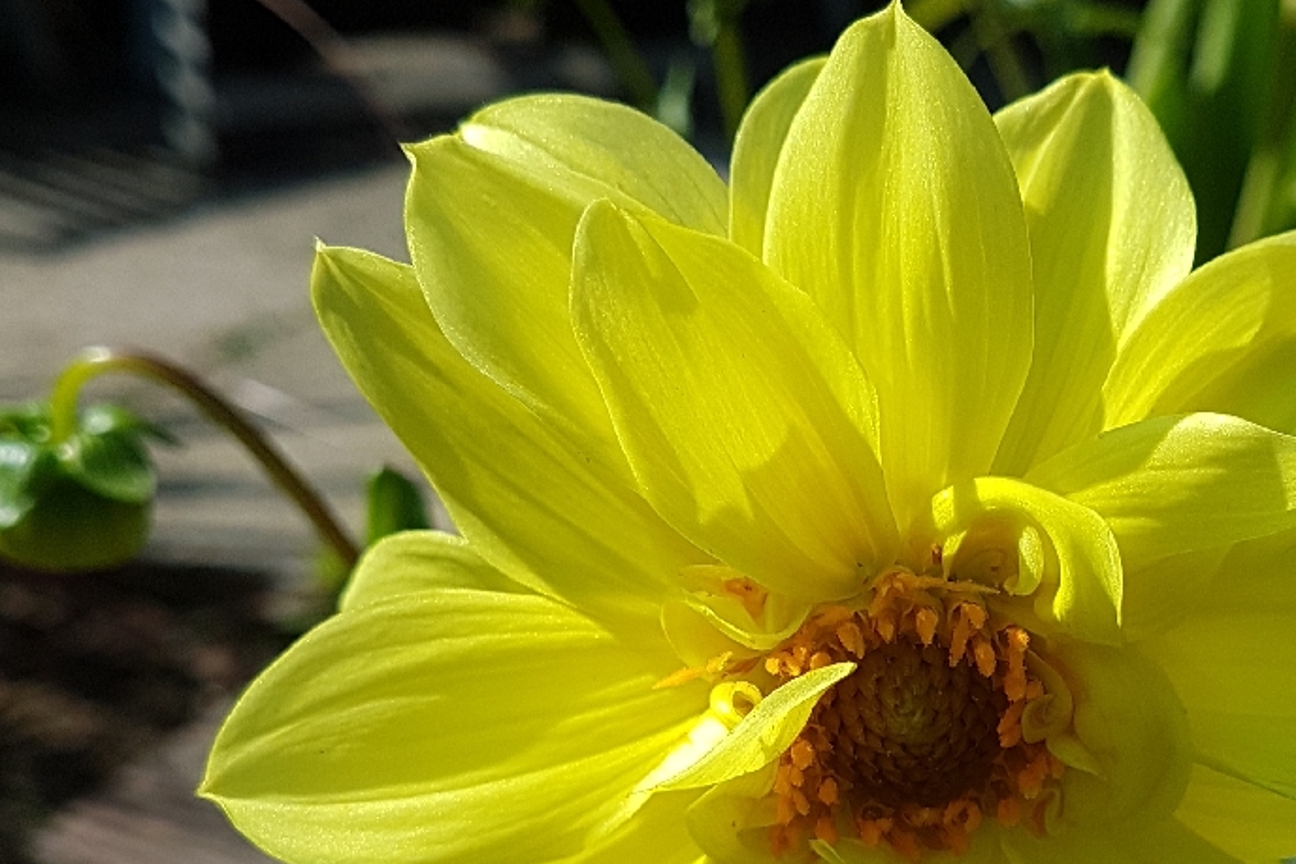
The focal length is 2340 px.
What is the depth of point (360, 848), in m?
0.169
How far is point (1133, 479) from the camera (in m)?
0.163
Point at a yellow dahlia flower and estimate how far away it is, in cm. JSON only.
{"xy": [869, 618], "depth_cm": 17.8}
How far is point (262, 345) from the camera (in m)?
0.556
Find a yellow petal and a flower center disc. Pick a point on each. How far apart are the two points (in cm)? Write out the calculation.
Yellow petal: at (908, 247), depth ≈ 16.9 cm
Flower center disc: at (914, 723), depth ≈ 17.7 cm
Difference in the image plane ≈ 3.4 cm
Depth difference = 17.7 − 16.9 = 0.8 cm
Straight-line distance = √(difference in the image plane² + depth difference²) = √(3.4² + 0.8²) = 3.5 cm
